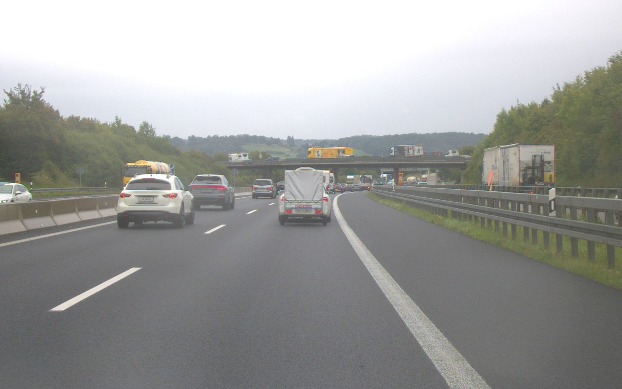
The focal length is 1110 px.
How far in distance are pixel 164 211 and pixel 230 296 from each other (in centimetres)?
1866

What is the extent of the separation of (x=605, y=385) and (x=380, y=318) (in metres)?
4.03

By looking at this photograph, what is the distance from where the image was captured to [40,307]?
41.9 ft

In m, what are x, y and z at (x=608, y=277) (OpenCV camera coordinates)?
(4.57, 1.31, 16.93)

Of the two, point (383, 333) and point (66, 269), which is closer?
point (383, 333)

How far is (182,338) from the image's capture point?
10.4 m

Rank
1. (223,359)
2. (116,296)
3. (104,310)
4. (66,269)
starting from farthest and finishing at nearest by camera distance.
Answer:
(66,269), (116,296), (104,310), (223,359)

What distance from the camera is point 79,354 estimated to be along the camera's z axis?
9.46m

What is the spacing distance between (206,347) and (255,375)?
1.49 metres

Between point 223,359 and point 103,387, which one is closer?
point 103,387

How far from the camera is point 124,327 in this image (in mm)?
11047

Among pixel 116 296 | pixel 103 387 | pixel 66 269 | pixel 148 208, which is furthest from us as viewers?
pixel 148 208

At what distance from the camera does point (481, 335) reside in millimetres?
10761

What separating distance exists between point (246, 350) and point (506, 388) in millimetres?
2597

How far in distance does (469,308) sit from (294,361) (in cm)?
462

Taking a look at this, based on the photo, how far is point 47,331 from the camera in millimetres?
10793

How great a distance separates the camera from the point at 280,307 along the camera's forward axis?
1293 centimetres

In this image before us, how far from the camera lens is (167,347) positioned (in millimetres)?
9915

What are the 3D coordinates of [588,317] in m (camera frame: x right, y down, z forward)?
(3.06, 1.39, 12.18)

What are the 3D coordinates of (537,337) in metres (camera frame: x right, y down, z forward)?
(2.21, 1.41, 10.75)

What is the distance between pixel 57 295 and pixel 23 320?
2343mm

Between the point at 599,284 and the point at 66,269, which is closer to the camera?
the point at 599,284

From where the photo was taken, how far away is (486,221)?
35.0 meters
